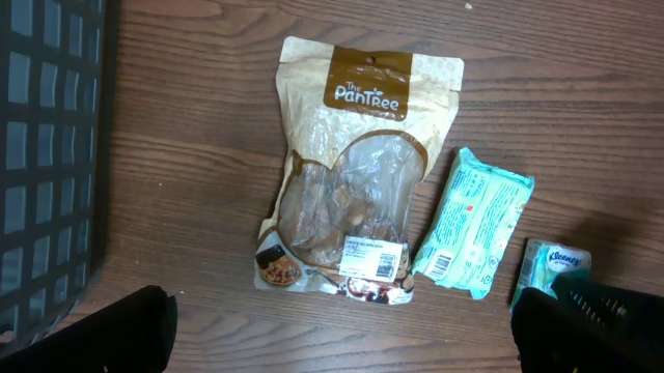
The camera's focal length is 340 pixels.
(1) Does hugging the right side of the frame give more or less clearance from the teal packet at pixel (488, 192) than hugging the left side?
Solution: less
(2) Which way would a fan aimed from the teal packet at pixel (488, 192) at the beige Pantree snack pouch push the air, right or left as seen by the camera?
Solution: left
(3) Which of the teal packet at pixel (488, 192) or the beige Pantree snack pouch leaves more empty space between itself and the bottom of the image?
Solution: the beige Pantree snack pouch
